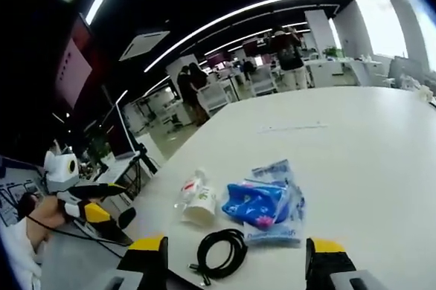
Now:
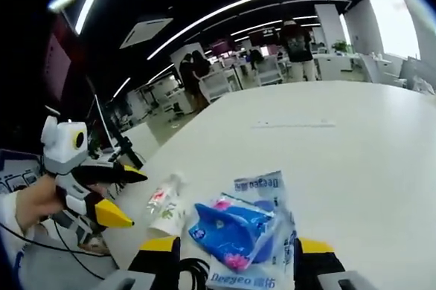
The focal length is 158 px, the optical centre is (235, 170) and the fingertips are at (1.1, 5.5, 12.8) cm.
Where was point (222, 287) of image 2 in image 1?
[256, 240]
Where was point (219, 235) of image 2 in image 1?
[248, 206]
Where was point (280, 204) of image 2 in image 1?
[289, 182]
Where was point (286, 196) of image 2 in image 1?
[293, 177]
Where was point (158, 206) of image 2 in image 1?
[192, 193]
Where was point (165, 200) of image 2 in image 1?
[197, 188]
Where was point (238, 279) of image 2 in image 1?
[268, 234]
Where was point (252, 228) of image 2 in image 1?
[274, 195]
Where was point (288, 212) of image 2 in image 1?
[296, 187]
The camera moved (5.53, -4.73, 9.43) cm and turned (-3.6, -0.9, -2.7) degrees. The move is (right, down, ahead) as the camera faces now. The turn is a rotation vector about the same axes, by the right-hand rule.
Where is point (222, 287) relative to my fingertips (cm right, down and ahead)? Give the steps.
Match in image 1: (256, 240)
Lens distortion: too large to triangulate
Depth by eye: about 16.7 cm
Right of the camera: about -1.7 cm
Down from the camera: about 15.5 cm
From the fingertips = (right, down, depth) - fingertips = (-1.7, 15.5, 16.7) - (1.1, 5.5, 12.8) = (-2.8, 10.0, 3.9) cm
Would the fingertips close on that exact spot? no
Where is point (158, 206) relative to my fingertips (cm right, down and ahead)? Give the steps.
Match in image 1: (192, 193)
Lens distortion: too large to triangulate
Depth by eye: about 30.4 cm
Right of the camera: about -16.4 cm
Down from the camera: about 7.6 cm
From the fingertips = (right, down, depth) - fingertips = (-16.4, 7.6, 30.4) - (1.1, 5.5, 12.8) = (-17.5, 2.1, 17.6) cm
Would the fingertips close on that exact spot? no
